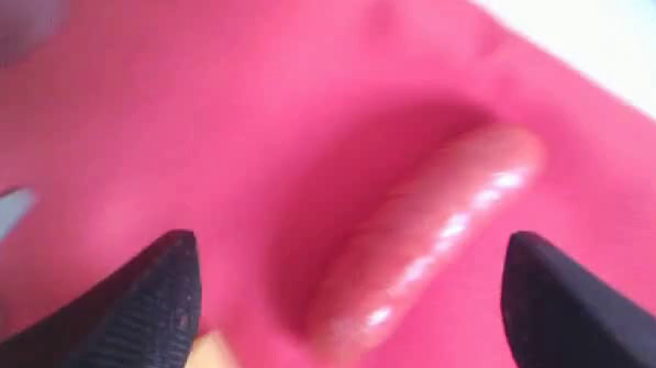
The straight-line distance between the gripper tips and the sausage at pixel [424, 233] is 48 millimetres.
